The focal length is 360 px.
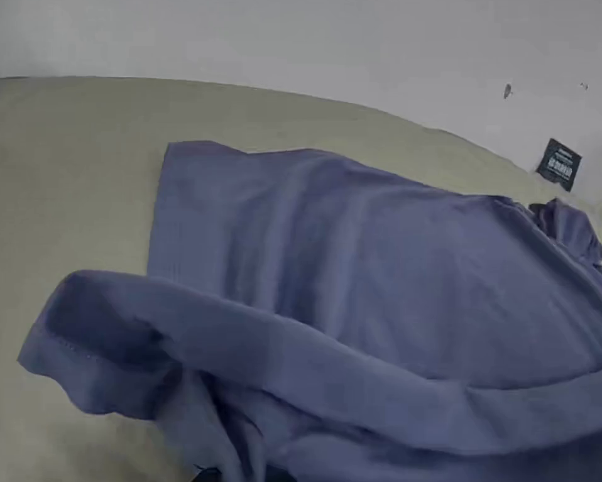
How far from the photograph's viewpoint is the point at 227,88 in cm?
70.7

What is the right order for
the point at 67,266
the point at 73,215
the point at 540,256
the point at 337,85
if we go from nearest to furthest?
1. the point at 67,266
2. the point at 73,215
3. the point at 540,256
4. the point at 337,85

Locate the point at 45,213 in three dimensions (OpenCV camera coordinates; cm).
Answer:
(-19.1, -3.1, 22.7)

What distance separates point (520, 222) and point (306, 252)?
0.844 feet

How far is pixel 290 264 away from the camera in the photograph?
21.5cm

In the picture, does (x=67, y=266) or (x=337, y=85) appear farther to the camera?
(x=337, y=85)

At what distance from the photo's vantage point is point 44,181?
26.6 centimetres

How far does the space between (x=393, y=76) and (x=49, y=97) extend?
76.2 centimetres

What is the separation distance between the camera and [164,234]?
225mm

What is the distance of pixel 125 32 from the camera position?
0.72 m

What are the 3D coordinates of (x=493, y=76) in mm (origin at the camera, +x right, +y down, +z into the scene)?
(530, -472, 851)

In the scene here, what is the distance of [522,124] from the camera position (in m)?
0.93

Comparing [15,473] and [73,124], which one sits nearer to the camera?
[15,473]

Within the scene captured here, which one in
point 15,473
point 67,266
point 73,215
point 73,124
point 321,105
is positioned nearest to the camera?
point 15,473

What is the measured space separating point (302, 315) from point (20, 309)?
0.16m

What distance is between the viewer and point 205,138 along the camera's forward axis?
403 millimetres

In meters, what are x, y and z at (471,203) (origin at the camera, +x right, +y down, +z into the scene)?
(0.172, -0.044, 0.340)

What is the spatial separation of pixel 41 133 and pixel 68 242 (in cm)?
26.5

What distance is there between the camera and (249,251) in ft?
0.70

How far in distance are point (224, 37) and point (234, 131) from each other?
0.48m

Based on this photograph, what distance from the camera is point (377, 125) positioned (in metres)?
0.70

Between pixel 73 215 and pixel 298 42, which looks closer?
pixel 73 215

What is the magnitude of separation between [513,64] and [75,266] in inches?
43.45
